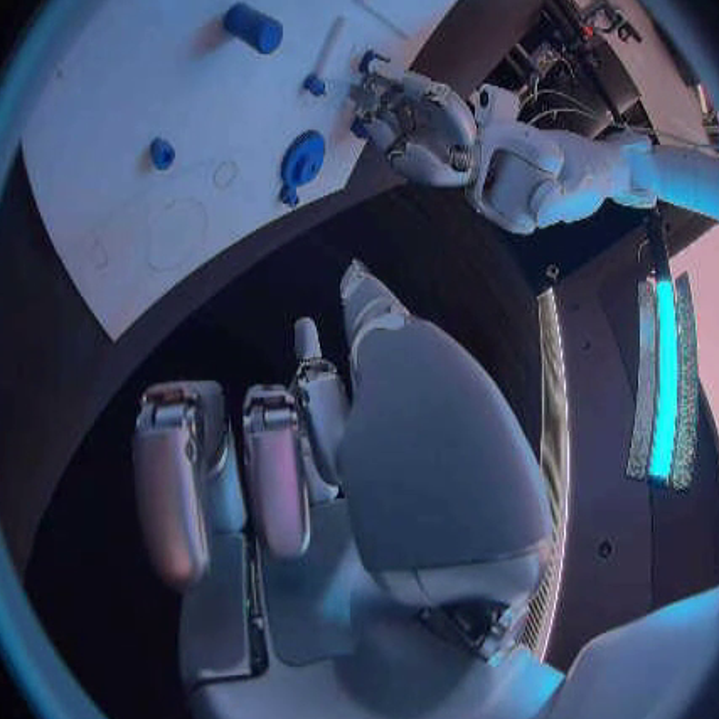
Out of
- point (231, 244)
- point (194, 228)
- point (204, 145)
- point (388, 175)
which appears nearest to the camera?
point (204, 145)

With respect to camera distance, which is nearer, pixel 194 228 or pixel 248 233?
pixel 194 228

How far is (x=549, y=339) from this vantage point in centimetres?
173.7

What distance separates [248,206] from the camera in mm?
215

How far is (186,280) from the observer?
217 mm

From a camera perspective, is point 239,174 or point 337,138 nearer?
point 239,174

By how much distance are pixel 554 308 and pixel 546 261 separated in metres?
0.53

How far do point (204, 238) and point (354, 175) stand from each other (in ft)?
1.00

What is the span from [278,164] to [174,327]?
210mm

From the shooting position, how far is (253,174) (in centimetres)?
18.6

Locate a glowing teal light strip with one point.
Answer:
(660, 372)

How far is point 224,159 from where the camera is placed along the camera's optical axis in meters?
0.14

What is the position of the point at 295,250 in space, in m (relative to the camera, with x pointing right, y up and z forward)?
(-0.122, 0.165, 0.401)

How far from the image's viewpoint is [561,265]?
1981 millimetres

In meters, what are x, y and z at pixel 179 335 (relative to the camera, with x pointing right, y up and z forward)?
(-0.244, 0.026, 0.251)

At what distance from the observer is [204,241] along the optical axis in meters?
0.19

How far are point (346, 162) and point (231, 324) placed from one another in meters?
0.27

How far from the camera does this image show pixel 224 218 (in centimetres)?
19.6
